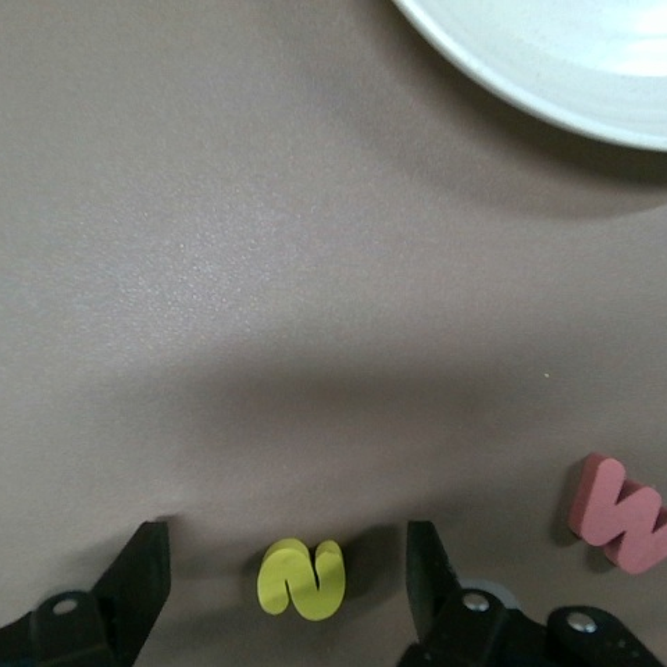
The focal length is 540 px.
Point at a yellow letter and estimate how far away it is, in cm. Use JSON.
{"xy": [286, 573], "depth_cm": 14.9}
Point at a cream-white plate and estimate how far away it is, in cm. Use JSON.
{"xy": [660, 75], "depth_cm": 15.0}
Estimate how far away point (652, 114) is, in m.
0.14
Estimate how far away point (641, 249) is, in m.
0.16
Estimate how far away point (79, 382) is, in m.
0.15
